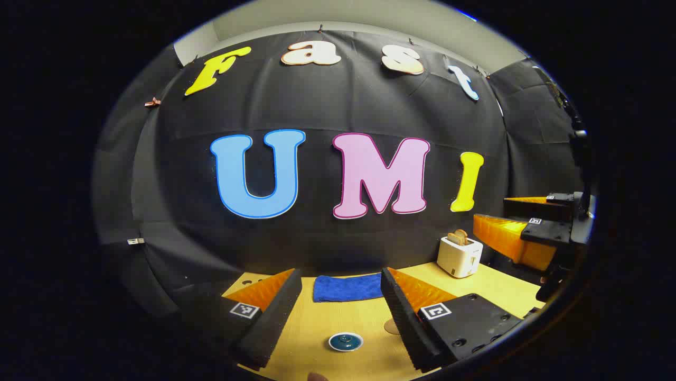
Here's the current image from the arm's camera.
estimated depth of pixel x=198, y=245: 20 inches
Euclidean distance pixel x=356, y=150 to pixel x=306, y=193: 9 inches
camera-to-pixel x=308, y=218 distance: 22 inches
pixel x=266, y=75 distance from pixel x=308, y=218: 25 inches
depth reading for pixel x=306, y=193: 21 inches
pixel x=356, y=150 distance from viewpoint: 21 inches
